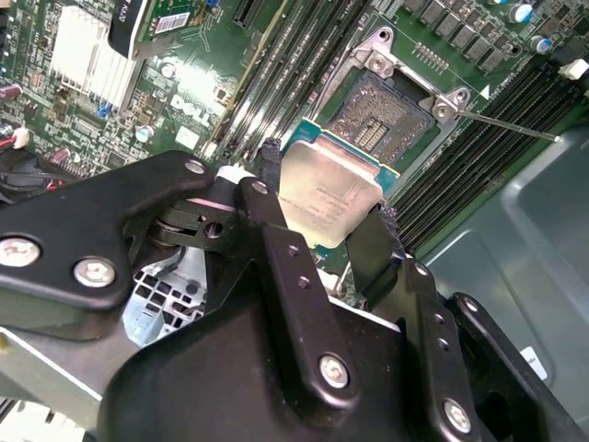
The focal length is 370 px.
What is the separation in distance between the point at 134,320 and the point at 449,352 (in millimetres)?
255

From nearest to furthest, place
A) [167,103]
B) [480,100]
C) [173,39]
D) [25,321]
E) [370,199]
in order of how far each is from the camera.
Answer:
[25,321] → [370,199] → [173,39] → [480,100] → [167,103]

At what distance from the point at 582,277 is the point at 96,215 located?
0.631 ft

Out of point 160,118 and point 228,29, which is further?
point 160,118

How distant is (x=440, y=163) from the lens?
0.224 meters

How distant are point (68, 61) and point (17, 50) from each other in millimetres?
39

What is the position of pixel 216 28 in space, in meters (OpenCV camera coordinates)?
(-0.042, -0.105, 0.199)

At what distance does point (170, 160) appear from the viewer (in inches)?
3.93

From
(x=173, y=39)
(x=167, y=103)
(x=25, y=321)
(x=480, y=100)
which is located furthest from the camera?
(x=167, y=103)

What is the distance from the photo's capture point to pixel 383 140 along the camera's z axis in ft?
0.727

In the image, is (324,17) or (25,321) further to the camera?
(324,17)

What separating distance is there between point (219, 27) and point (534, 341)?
223 mm

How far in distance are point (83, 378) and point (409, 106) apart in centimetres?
20.4

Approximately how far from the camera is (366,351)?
0.263 feet

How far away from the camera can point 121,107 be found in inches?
8.85

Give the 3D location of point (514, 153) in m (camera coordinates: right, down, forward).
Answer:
(0.132, -0.039, 0.216)

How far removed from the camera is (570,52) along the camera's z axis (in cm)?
17.6

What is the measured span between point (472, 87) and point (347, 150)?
112 mm

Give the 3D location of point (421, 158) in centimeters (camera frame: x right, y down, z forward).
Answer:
(7.9, -3.7, 22.5)

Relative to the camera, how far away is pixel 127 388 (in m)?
0.051

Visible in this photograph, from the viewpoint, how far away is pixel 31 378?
0.195 ft

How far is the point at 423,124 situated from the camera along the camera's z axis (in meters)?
0.214

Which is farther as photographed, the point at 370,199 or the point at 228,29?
the point at 228,29
